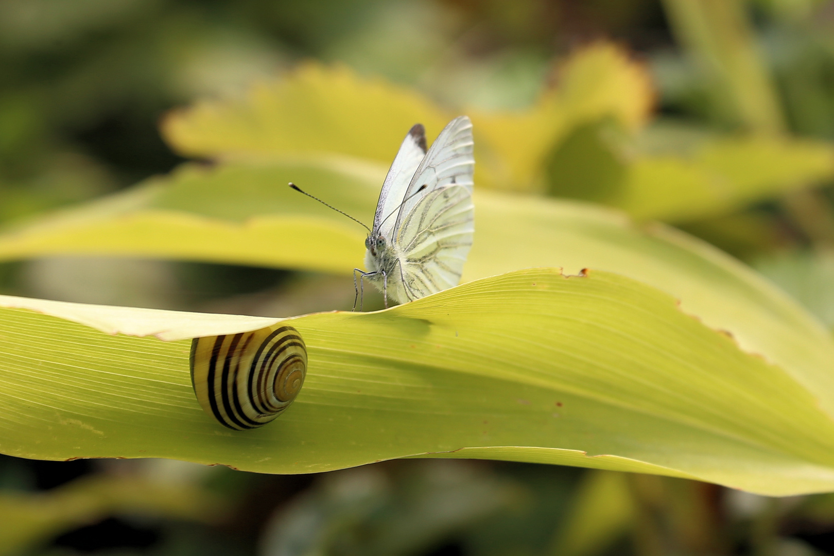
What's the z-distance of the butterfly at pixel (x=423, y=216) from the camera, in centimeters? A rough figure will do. Around 17 cm
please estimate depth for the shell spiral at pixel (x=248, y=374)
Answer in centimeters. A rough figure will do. Around 12 cm
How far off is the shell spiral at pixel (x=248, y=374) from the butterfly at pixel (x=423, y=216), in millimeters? Around 57 mm
